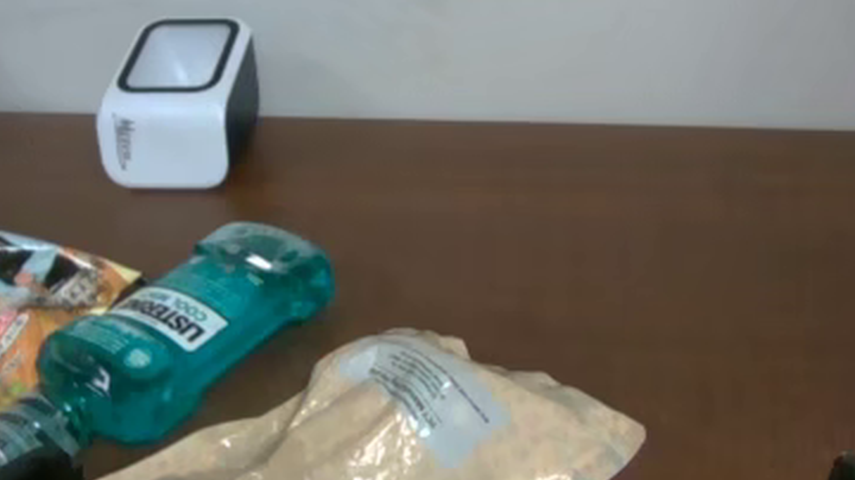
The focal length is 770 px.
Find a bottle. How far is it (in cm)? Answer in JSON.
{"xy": [129, 364], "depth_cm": 32.1}
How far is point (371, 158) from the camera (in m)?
0.579
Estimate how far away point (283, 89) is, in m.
0.638
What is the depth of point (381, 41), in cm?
60.7
